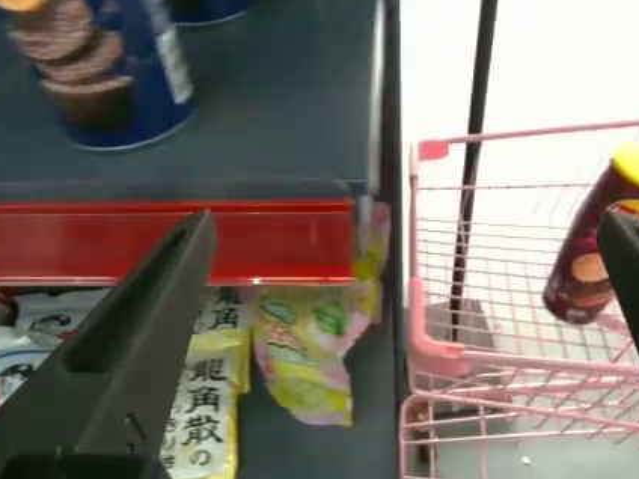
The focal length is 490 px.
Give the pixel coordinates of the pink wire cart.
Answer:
(436, 356)

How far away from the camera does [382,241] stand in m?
0.54

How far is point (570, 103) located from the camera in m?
2.03

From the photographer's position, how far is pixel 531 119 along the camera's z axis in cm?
197.1

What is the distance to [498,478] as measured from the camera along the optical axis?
1018mm

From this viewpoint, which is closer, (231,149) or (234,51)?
(231,149)

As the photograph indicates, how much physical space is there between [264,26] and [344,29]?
0.184 ft

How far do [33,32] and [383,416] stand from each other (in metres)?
0.49

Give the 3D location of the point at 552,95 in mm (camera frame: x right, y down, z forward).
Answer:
(1020, -632, 2085)

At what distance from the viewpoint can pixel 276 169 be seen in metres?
0.22

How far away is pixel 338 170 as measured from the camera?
212mm

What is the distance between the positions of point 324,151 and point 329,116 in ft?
0.10

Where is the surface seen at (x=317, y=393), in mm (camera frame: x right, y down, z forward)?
(-2, 161, 519)

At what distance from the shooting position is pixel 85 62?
0.692 feet

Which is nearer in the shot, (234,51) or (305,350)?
(234,51)

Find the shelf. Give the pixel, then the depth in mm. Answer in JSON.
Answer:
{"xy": [279, 116], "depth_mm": 251}

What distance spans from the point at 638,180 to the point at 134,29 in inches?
15.43

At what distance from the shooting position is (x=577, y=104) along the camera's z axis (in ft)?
6.65

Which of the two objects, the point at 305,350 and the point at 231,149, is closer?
the point at 231,149
